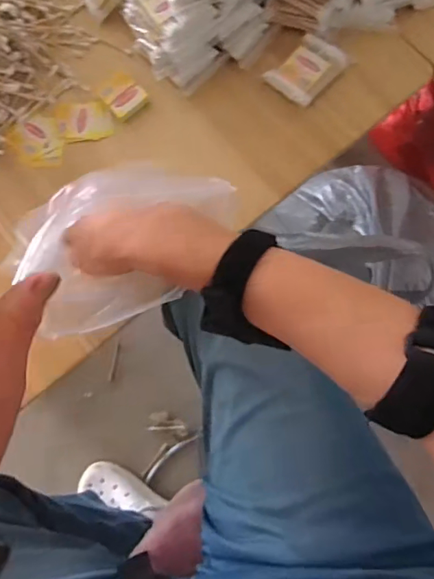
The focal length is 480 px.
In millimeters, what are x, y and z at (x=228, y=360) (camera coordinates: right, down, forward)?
(10, 66, 463)

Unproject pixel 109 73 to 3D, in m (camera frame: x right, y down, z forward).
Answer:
(-0.119, -0.239, 0.514)

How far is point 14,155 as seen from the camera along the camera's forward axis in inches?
19.32

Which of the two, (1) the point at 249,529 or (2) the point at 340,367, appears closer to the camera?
(2) the point at 340,367

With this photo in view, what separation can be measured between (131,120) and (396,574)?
1.538ft

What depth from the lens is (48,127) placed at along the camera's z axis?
0.499m

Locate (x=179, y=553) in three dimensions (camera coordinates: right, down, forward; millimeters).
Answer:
(-38, 259, 496)

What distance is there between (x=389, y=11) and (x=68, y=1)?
359 mm

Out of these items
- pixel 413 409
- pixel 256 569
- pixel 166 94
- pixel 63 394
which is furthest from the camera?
pixel 63 394

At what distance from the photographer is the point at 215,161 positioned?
0.500 m

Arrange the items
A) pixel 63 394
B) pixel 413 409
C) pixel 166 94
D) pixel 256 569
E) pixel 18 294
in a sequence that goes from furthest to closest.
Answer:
pixel 63 394 → pixel 166 94 → pixel 256 569 → pixel 413 409 → pixel 18 294

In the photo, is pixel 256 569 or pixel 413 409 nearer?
pixel 413 409

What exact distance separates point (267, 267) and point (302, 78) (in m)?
0.308

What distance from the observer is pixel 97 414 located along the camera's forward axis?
0.949m

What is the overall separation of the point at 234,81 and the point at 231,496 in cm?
41.4

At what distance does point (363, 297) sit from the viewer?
10.96 inches

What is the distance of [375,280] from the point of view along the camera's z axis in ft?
2.448

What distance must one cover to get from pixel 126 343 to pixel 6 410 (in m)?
0.745

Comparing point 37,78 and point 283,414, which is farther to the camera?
point 37,78

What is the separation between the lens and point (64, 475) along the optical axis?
92.1 centimetres

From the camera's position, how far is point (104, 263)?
0.330 m

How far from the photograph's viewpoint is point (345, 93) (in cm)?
52.5

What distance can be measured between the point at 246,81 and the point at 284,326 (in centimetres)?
33.3
